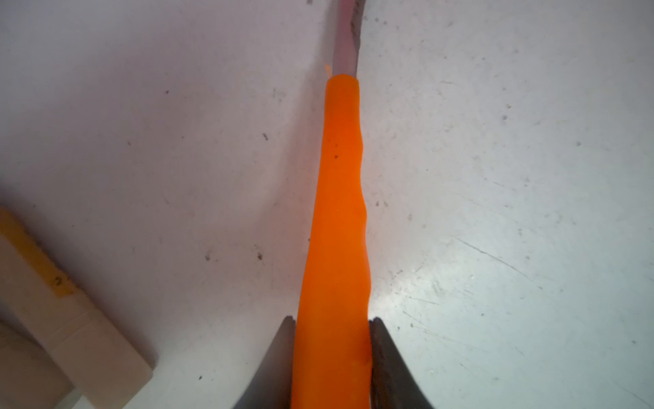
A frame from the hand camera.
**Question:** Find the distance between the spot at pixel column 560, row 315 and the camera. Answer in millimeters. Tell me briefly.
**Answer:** Maybe 132 mm.

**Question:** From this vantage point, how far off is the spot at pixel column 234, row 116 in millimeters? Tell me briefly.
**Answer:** It's 130 mm away.

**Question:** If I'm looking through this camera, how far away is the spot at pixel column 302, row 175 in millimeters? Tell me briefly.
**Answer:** That's 130 mm.

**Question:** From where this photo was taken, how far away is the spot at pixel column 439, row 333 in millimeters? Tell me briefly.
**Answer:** Its depth is about 133 mm.

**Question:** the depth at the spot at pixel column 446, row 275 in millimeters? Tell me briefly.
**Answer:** Approximately 132 mm.

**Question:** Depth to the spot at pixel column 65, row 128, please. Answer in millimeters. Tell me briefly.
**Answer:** The camera is 132 mm from the spot at pixel column 65, row 128.

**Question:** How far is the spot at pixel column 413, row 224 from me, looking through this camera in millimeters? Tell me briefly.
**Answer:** I'd estimate 130 mm.

